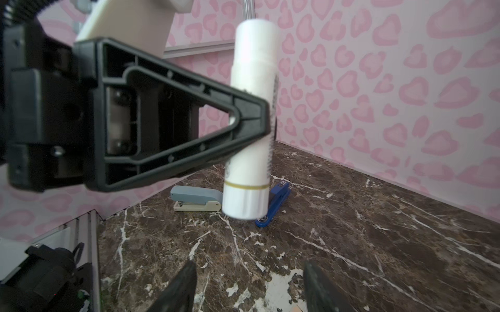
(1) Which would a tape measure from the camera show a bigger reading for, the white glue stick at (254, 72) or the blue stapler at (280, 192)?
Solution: the blue stapler
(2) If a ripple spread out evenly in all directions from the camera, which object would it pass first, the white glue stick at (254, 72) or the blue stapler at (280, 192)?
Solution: the white glue stick
